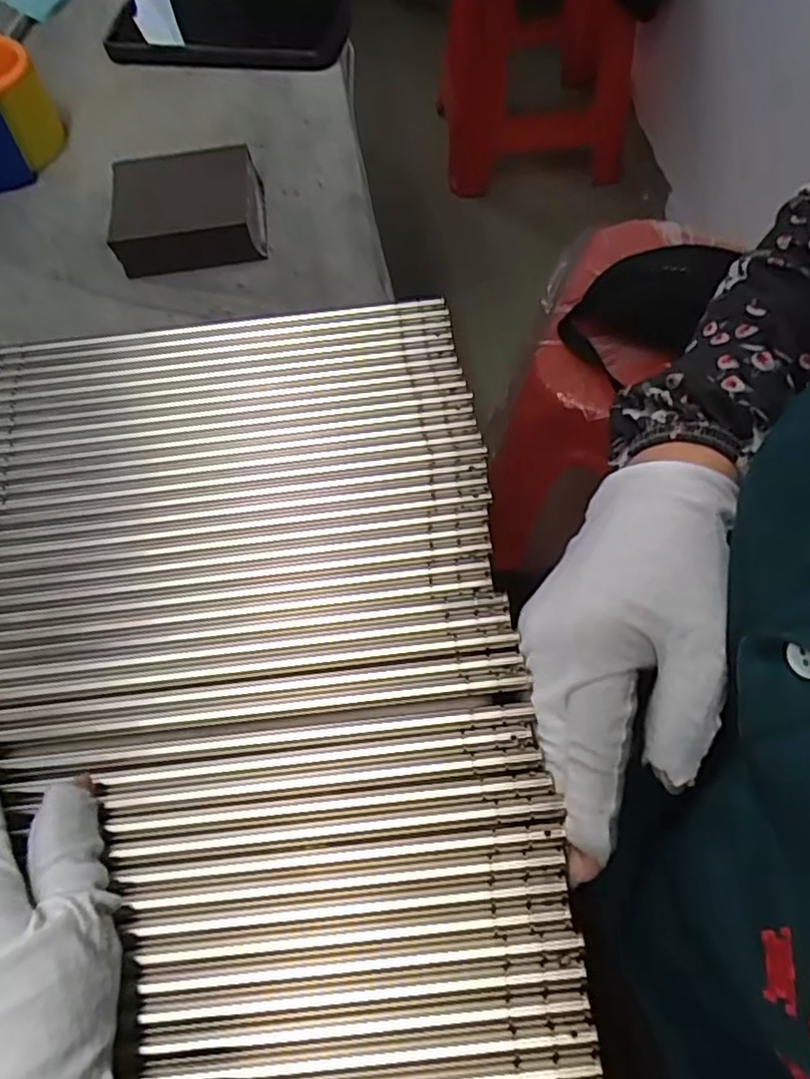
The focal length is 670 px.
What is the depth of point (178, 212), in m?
0.364
